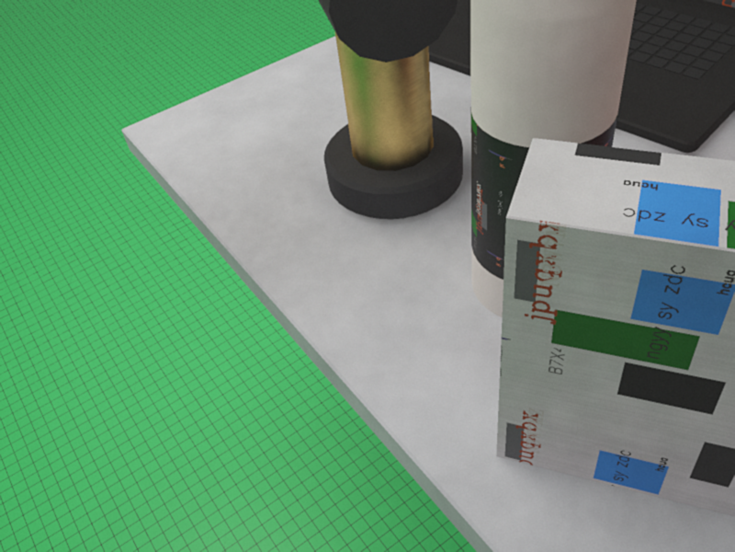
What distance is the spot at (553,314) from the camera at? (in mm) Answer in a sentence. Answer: The camera sees the spot at (553,314) at a depth of 344 millimeters.
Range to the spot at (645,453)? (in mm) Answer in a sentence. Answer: Looking through the camera, the spot at (645,453) is about 397 millimeters away.
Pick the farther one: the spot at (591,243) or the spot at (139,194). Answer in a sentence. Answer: For the spot at (591,243) versus the spot at (139,194), the deeper object is the spot at (139,194).
